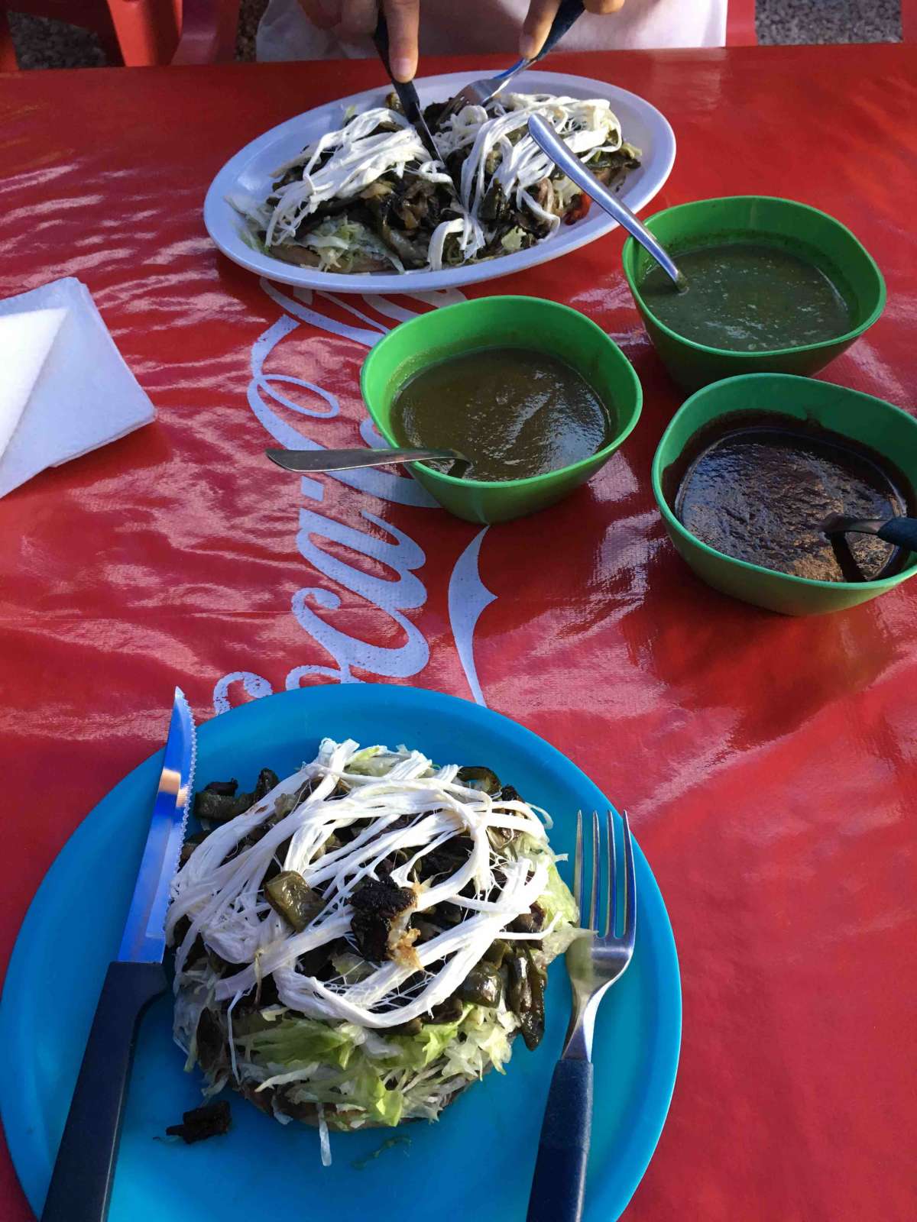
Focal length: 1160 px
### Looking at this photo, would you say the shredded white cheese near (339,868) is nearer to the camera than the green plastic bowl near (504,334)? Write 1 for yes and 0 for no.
1

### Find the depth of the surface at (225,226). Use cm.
65.2cm

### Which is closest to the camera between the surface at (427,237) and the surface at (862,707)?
the surface at (862,707)

